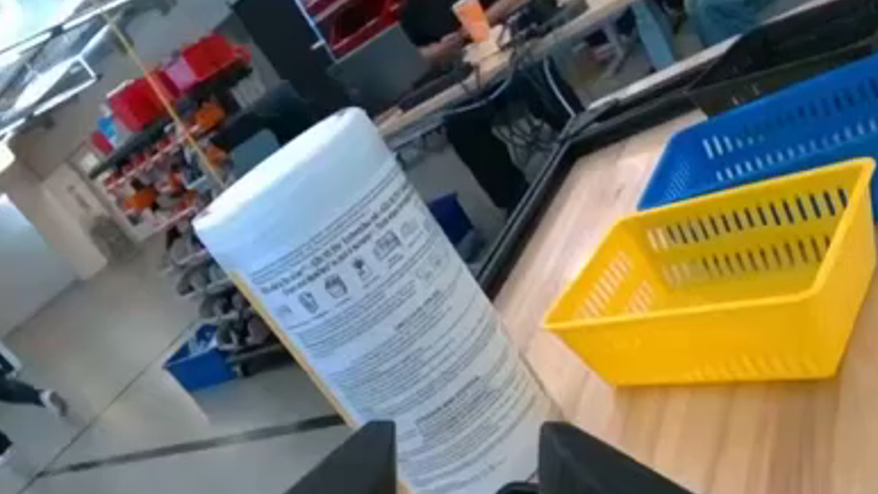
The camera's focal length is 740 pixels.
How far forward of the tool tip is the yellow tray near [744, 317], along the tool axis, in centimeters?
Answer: 21.6
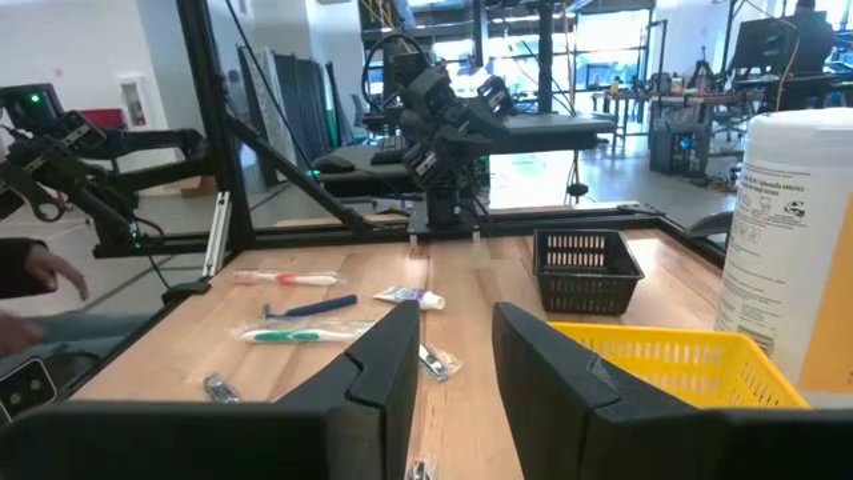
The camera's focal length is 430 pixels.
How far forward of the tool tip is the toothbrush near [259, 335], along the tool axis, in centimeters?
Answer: 31.5
